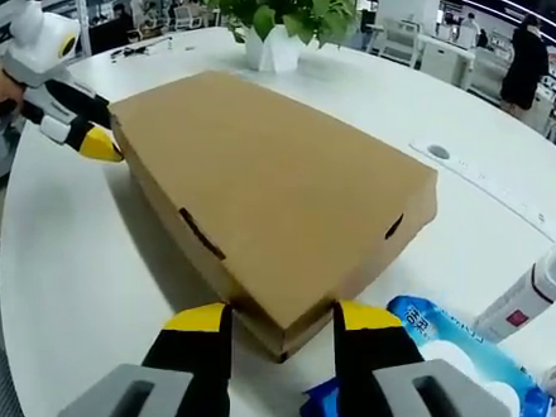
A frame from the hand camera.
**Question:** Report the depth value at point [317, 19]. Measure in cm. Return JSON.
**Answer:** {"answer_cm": 47.4}

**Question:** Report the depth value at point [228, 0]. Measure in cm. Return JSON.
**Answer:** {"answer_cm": 45.4}

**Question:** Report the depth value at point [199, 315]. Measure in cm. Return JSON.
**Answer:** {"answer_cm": 10.1}

